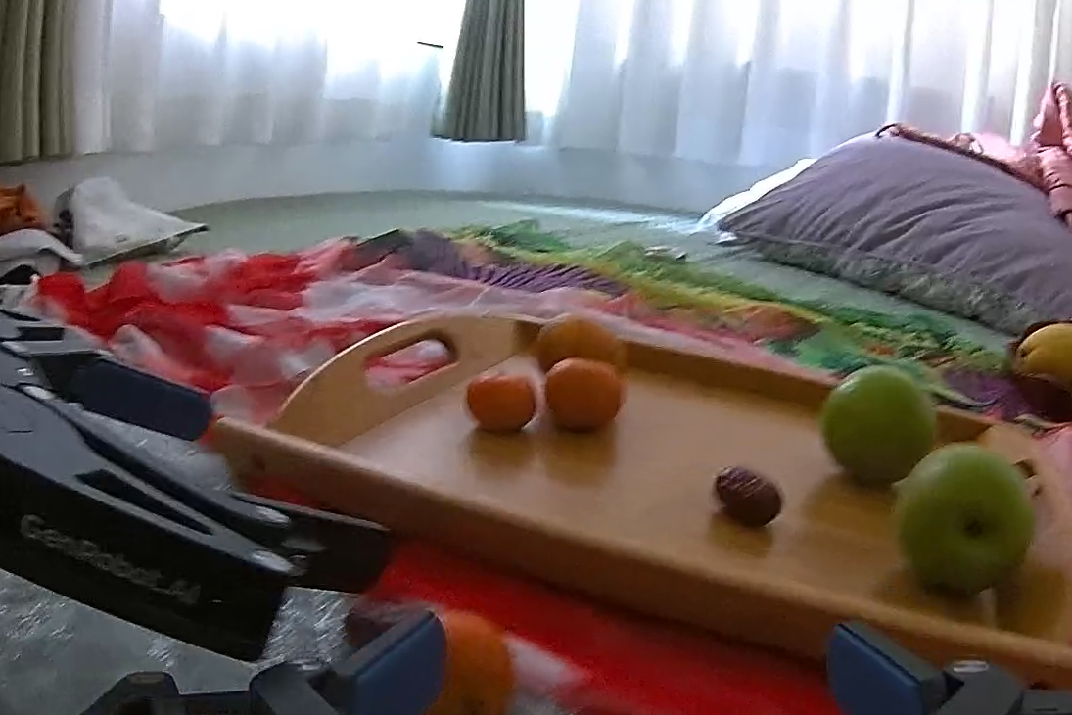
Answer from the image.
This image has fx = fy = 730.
Please work out how wide the orange at <585, 392> is.
=> 38mm.
Straight-line distance, the orange at <585, 392> to the green apple at <966, 510>?
=> 189mm.
